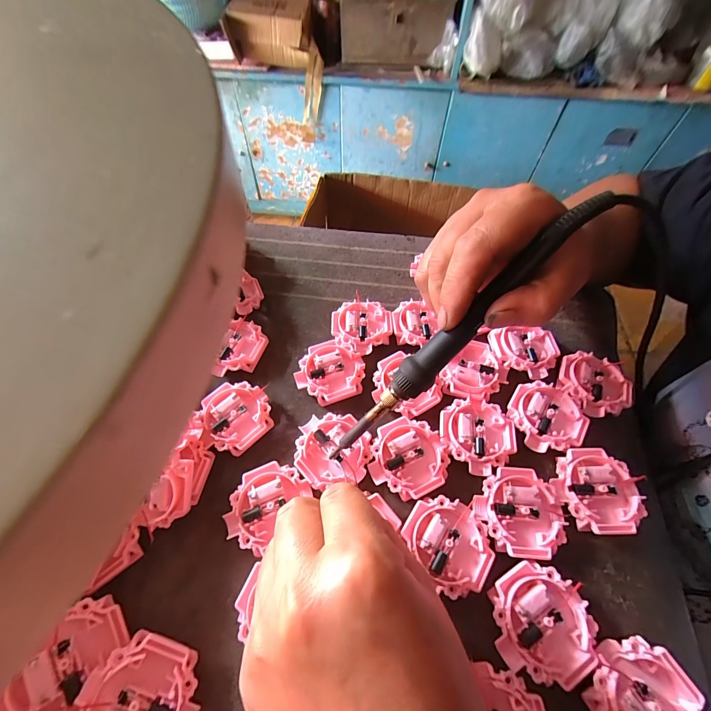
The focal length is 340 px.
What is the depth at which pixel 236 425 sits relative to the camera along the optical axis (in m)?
0.25

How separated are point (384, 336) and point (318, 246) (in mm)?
144

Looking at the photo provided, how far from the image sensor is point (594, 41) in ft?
3.12

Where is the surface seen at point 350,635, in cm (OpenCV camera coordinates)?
(-0.2, 8.9, 10.7)

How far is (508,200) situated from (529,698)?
0.25 meters

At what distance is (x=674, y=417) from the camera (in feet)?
0.86

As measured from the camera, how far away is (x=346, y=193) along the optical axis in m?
0.71

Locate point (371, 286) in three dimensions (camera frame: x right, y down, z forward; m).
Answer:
(0.016, -0.068, 0.336)

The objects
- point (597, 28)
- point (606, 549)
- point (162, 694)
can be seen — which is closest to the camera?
point (162, 694)

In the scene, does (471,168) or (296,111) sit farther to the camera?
(471,168)

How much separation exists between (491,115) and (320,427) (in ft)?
4.12

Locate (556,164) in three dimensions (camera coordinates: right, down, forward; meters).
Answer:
(0.687, -0.653, 1.154)

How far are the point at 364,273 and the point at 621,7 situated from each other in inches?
48.87

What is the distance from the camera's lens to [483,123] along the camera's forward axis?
109.2 centimetres

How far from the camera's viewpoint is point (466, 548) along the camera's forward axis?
211 millimetres

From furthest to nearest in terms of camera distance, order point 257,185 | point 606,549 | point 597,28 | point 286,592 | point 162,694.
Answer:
1. point 257,185
2. point 597,28
3. point 606,549
4. point 162,694
5. point 286,592

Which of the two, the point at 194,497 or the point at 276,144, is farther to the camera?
the point at 276,144

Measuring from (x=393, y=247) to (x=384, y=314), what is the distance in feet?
0.34

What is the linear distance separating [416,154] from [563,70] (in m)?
0.46

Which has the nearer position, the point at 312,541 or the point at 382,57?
the point at 312,541

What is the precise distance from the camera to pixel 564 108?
1021 mm

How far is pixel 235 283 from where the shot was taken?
31.8cm

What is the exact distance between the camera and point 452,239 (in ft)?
0.62
